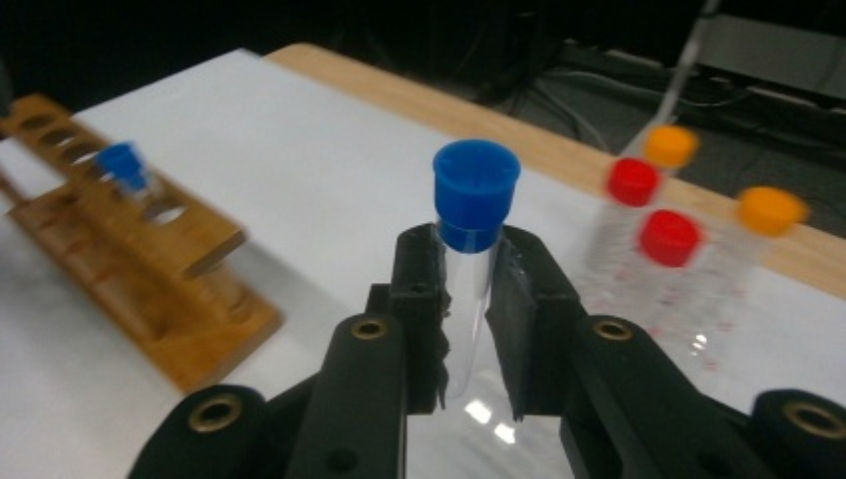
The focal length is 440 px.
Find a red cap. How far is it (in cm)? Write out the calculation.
Position in the image: (633, 178)
Edges: (612, 174), (654, 191)
Apparent size = √((654 − 612)² + (191 − 174)²) = 45 px
Actual size ≈ 1.7 cm
Distance from the camera = focal length × actual size / apparent size = 440 × 1.7 / 45 = 16.6 cm
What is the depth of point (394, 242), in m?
0.33
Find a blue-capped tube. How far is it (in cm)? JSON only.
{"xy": [477, 166], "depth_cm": 7.0}
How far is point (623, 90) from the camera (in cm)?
176.9
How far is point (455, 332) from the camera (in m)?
0.09
